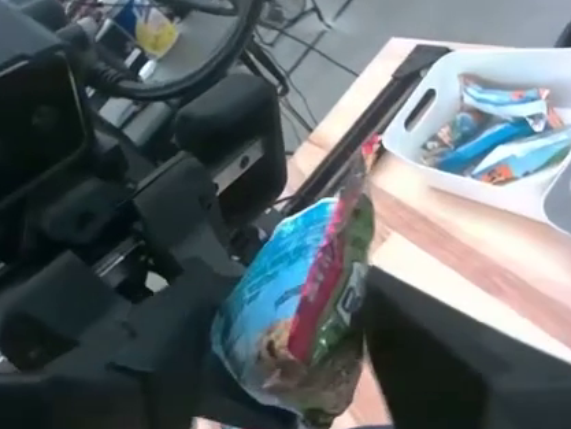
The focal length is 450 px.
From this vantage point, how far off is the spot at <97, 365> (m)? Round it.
0.06
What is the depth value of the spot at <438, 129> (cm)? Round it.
52
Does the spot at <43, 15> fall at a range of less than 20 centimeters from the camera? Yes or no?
yes
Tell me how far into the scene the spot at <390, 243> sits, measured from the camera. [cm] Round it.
53
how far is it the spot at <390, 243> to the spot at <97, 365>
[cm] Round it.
50
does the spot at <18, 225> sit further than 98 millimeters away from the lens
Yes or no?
yes
